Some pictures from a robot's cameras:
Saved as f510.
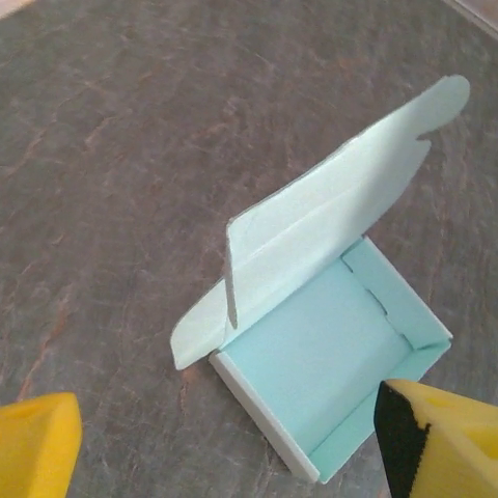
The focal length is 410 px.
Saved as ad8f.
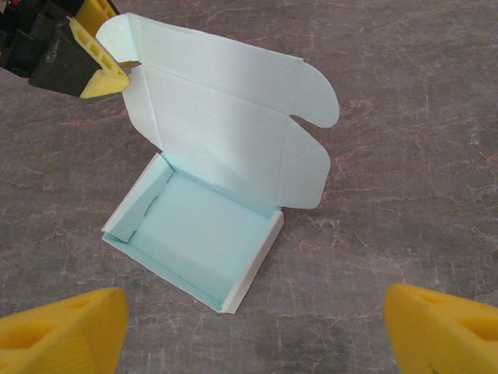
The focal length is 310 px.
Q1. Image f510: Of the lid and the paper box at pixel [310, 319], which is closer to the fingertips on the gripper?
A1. the lid

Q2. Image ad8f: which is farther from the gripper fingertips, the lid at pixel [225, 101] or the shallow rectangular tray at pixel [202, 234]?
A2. the shallow rectangular tray

